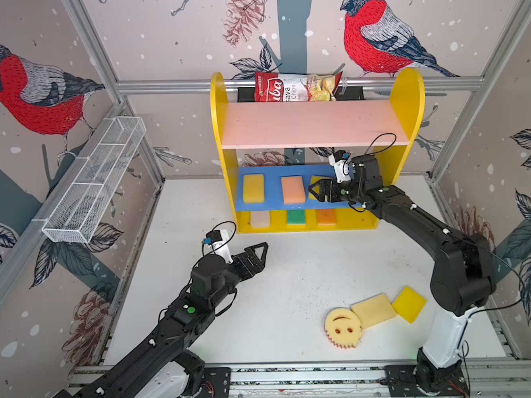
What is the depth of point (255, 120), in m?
0.808
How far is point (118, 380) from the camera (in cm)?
45.4
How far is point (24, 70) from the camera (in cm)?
64.2
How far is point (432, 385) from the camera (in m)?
0.680
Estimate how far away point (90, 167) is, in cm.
79.2
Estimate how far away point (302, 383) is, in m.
0.757
